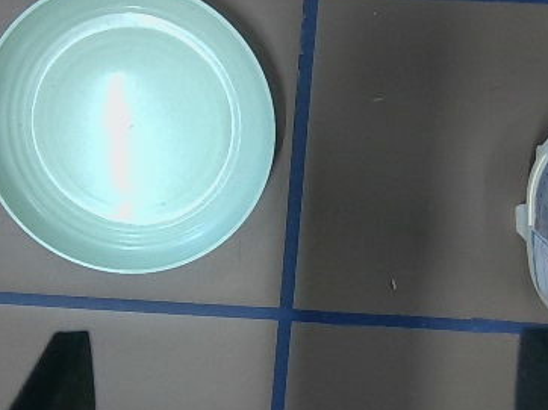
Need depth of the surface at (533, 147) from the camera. 19.5 inches
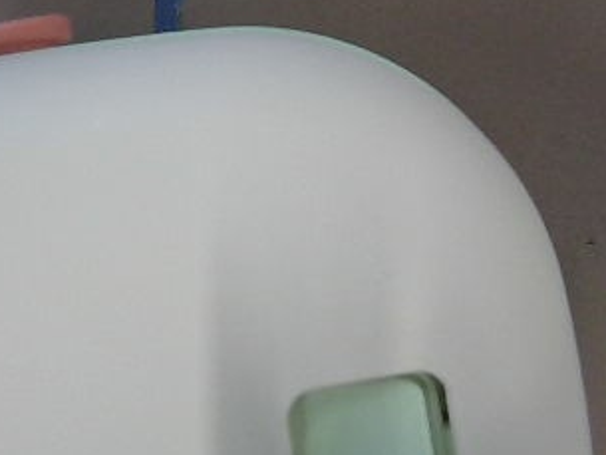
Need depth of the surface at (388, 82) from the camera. 6.3 inches
